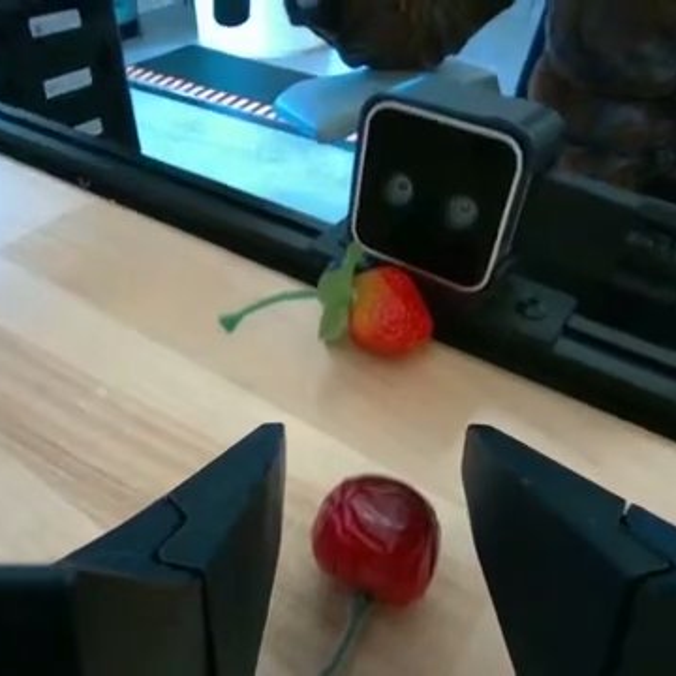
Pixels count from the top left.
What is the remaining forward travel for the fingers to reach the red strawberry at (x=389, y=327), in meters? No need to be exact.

0.05 meters.

